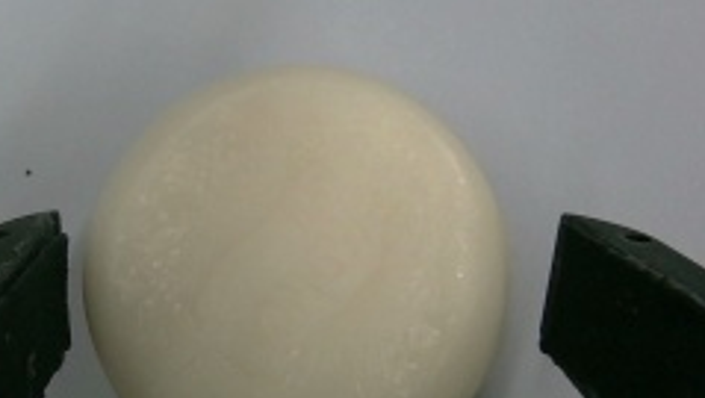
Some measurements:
Going straight from the surface at (676, 337) to the surface at (320, 190) covers 5 centimetres.
The distance between the lens and the round soap at (296, 299) is 9 centimetres.
The distance from the camera to the surface at (87, 140) exceeds that to the surface at (676, 337) by 5 centimetres.
The estimated depth of the surface at (320, 190) from the camera is 10 centimetres.
The image puts the surface at (674, 63) at a depth of 15 centimetres.
